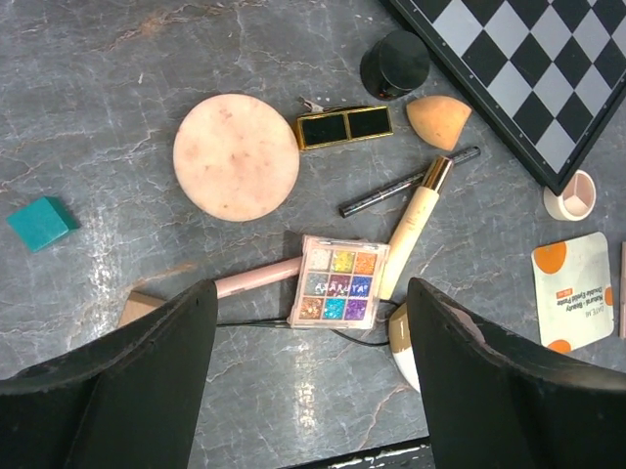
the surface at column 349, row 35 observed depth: 0.334 meters
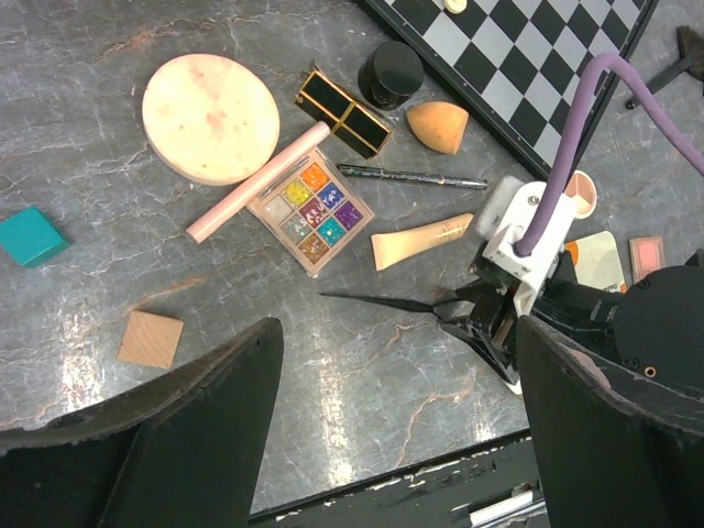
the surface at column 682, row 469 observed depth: 0.056 meters
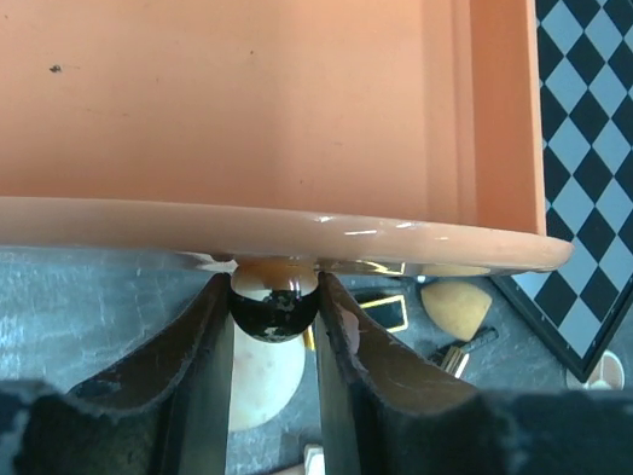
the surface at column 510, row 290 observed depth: 0.413 meters
